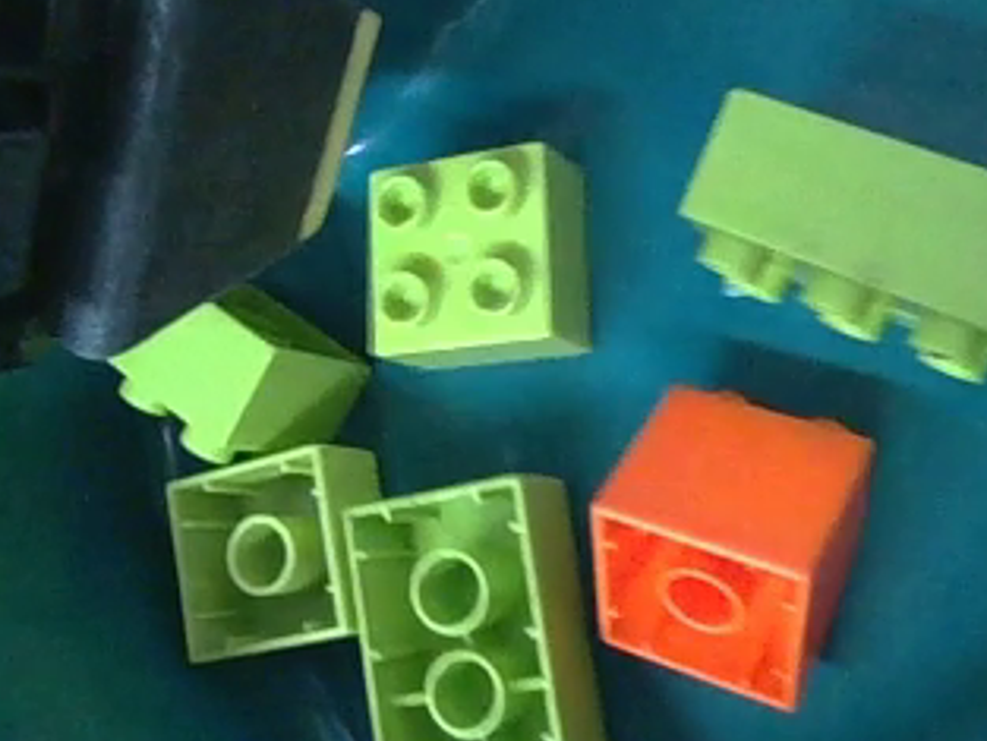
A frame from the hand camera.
If the green brick located at (477, 666) were slid straight toward the orange lego located at (730, 509), would it move right or left across the image?
A. right B. left
Answer:
A
Would a block dropped immediately to the image-left of the orange lego located at (730, 509) crowd the space between the orange lego located at (730, 509) and the lime brick located at (477, 234)?
A. no B. yes
Answer:
B
If a horizontal line swept up the image from its bottom edge, which would it touch first, the orange lego located at (730, 509) or the green brick located at (477, 666)?
A. the orange lego B. the green brick
Answer:
B
